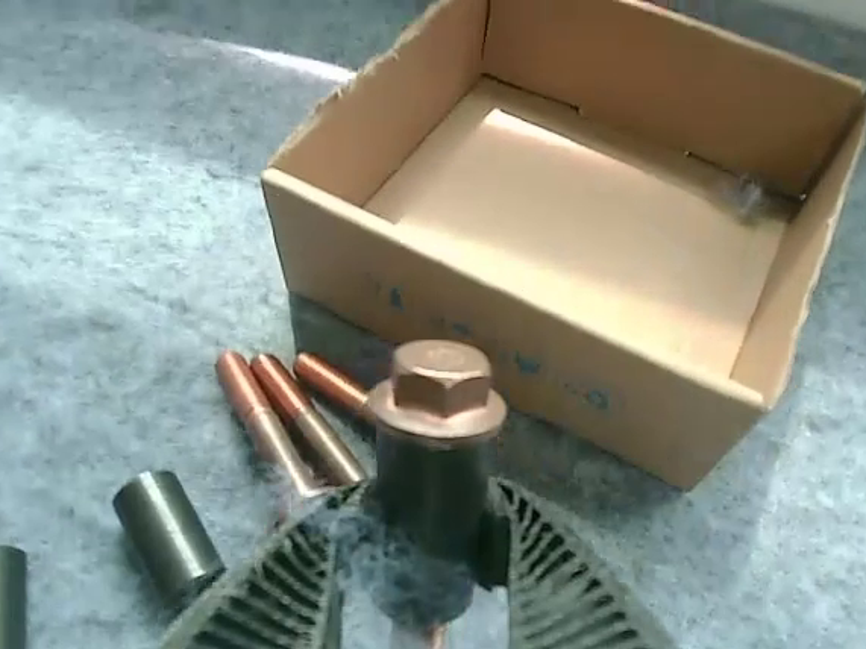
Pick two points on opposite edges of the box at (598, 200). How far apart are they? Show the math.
Physical size ≈ 15.7 cm
Edge pixels: (354, 81), (807, 303)
Size in the image = √((807 − 354)² + (303 − 81)²) = 504 px
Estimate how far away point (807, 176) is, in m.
0.273
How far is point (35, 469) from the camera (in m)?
0.201
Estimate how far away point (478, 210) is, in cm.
26.8
